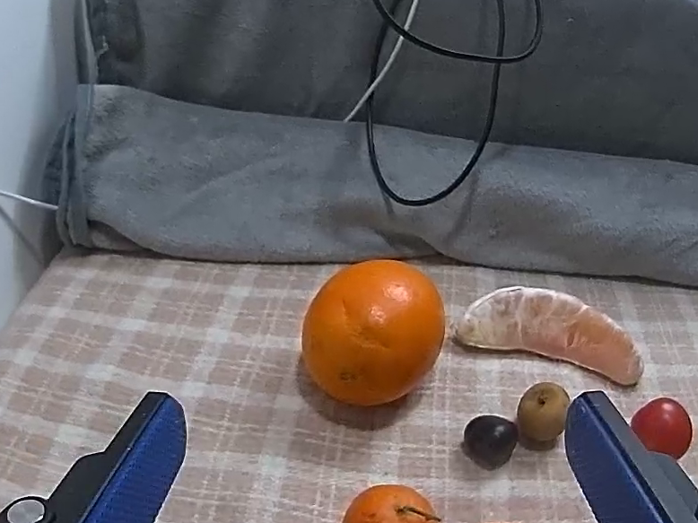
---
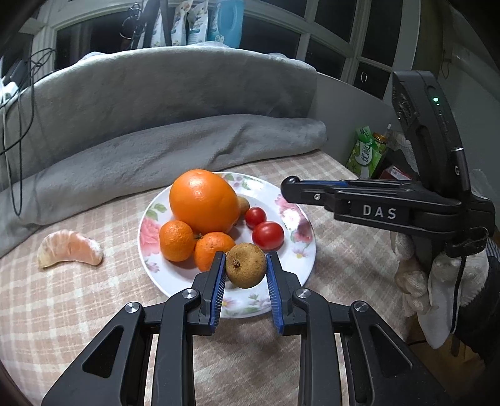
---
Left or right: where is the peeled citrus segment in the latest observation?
left

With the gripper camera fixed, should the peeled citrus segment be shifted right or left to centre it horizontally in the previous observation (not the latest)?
left

